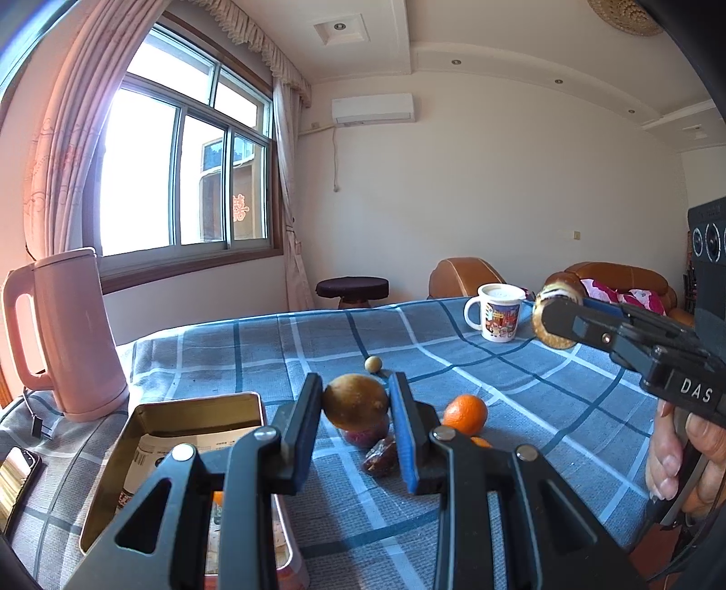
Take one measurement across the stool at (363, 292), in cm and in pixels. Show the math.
Real size ~ 58.2 cm
Opposite edges: (316, 292), (389, 292)
Apparent size = 389 - 316 = 73 px
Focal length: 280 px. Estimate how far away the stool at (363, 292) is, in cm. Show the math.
Depth = focal length * real size / apparent size = 280 * 58.2 / 73 = 223.2 cm
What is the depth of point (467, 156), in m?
2.17
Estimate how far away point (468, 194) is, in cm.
227.9
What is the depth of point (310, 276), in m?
2.75
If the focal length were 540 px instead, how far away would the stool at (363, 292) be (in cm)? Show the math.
Depth = focal length * real size / apparent size = 540 * 58.2 / 73 = 430.5 cm
